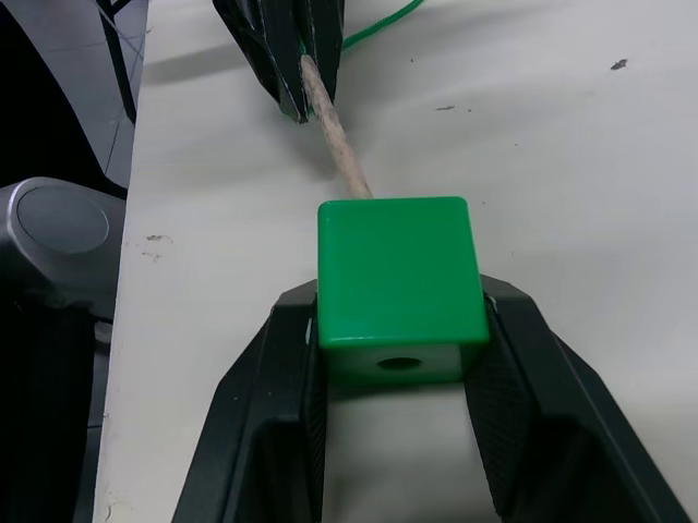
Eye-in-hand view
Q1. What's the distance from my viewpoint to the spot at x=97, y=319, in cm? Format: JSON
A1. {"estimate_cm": 30.1}

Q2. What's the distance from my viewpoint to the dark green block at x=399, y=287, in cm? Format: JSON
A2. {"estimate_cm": 7.2}

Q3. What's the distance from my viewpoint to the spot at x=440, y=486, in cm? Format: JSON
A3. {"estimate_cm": 7.9}

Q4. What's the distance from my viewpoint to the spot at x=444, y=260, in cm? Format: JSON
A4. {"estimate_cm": 7.4}

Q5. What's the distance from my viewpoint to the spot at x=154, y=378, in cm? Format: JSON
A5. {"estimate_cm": 9.4}

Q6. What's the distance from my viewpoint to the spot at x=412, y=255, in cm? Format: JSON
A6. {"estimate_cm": 7.5}

